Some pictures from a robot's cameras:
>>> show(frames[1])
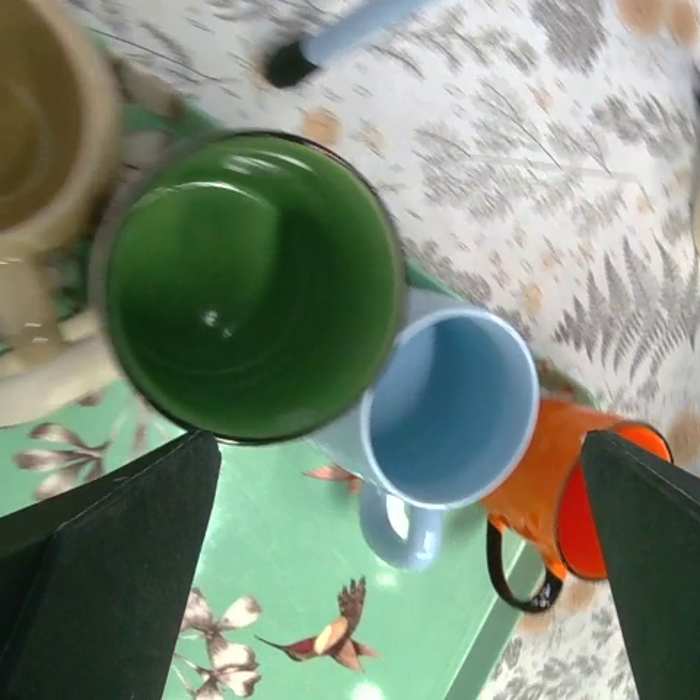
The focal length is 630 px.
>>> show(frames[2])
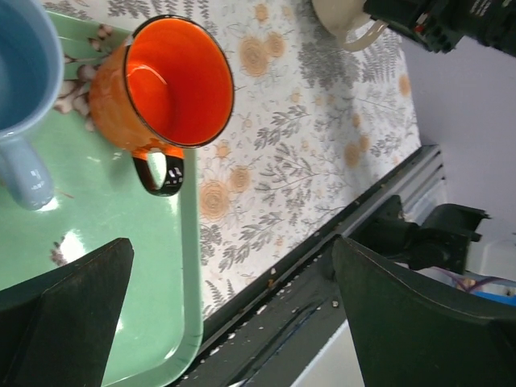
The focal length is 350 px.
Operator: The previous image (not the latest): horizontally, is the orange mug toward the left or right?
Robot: right
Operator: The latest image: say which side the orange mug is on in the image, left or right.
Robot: left
